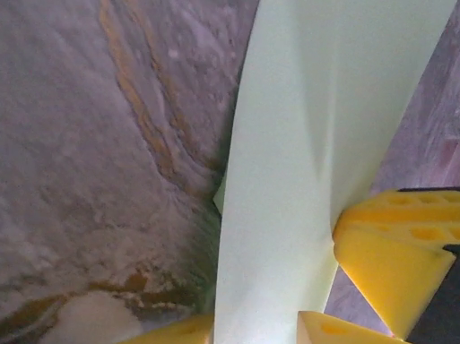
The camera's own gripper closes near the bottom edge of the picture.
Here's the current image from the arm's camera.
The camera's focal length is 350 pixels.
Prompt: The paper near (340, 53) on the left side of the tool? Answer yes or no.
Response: No.

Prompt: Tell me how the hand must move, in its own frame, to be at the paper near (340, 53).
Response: Right by 0.9 inches / up by 2.6 inches / forward by 1.4 inches.

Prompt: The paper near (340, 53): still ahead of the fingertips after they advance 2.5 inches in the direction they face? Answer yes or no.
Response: No.

